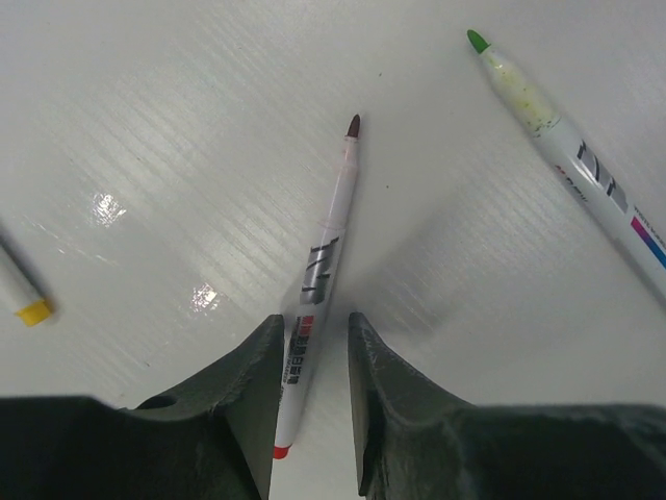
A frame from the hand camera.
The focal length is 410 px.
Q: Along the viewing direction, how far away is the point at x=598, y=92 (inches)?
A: 4.6 in
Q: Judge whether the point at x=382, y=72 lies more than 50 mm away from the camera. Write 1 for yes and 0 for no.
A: 1
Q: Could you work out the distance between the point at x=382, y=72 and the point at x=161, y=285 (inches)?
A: 4.3 in
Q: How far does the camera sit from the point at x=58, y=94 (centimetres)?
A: 13.4 cm
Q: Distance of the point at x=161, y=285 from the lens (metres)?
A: 0.153 m
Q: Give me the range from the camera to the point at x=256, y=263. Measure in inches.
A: 5.7 in
